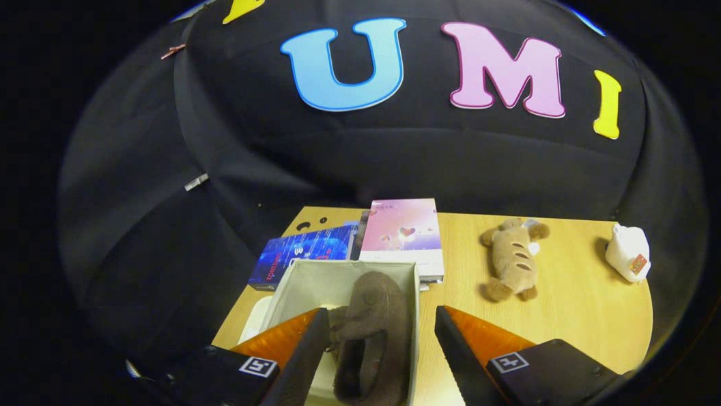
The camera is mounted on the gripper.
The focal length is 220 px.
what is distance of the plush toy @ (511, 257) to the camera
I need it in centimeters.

37 cm, roughly.

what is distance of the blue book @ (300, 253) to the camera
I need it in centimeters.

53 cm, roughly.

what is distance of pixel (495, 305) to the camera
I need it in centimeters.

34 cm, roughly.

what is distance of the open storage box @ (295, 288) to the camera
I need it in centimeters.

32 cm, roughly.

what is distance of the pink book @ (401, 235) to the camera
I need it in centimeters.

44 cm, roughly.

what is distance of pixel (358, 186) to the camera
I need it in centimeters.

73 cm, roughly.

